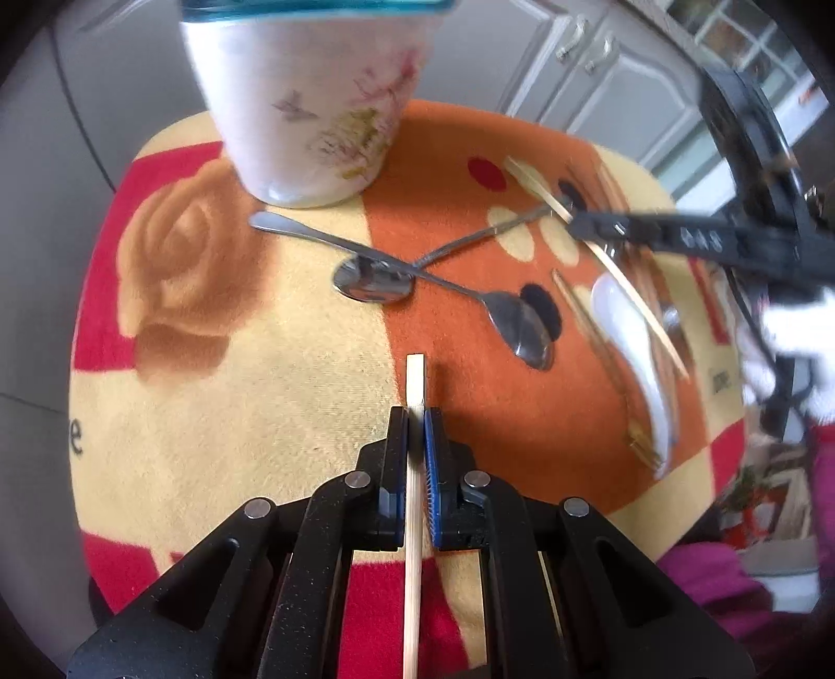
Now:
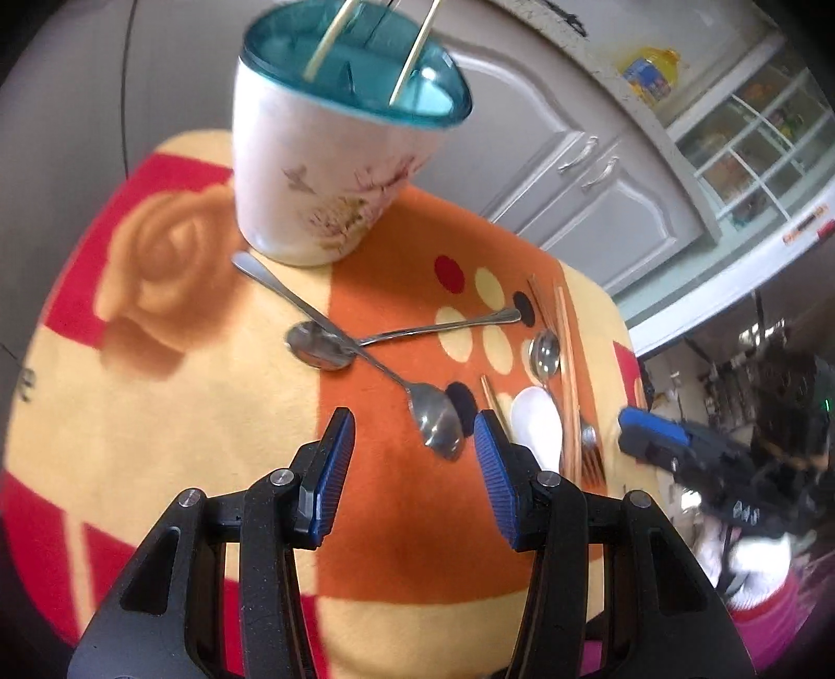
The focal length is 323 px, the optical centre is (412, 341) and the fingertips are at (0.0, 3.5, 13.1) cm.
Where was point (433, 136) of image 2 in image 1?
[430, 21]
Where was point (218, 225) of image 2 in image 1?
[224, 197]
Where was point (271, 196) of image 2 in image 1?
[270, 140]
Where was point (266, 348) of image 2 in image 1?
[314, 300]
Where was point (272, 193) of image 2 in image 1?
[271, 136]
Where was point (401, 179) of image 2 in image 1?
[408, 78]
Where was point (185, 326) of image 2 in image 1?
[219, 309]
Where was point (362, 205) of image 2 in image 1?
[374, 116]
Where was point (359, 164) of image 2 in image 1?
[357, 70]
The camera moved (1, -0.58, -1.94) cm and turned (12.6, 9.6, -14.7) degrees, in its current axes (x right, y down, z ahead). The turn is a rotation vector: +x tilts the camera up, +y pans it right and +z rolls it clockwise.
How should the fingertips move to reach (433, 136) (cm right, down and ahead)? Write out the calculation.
Match in image 1: (430, 21)
Lens distortion: too large to triangulate
Estimated depth: about 11.8 cm
Right of the camera: about 0.9 cm
Down from the camera: about -8.8 cm
From the fingertips = (right, down, depth) - fingertips = (0.9, -8.8, 11.8) - (0.0, 3.5, 13.1) = (0.9, -12.3, -1.3) cm
Between the fingers? no
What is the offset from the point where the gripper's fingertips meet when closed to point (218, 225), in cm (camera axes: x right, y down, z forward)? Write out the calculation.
Match in image 1: (224, 197)
Lens distortion: too large to triangulate
Estimated depth: about 16.9 cm
Right of the camera: about -12.4 cm
Down from the camera: about -7.4 cm
From the fingertips = (right, down, depth) - fingertips = (-12.4, -7.4, 16.9) - (0.0, 3.5, 13.1) = (-12.4, -10.9, 3.8) cm
Between the fingers? no
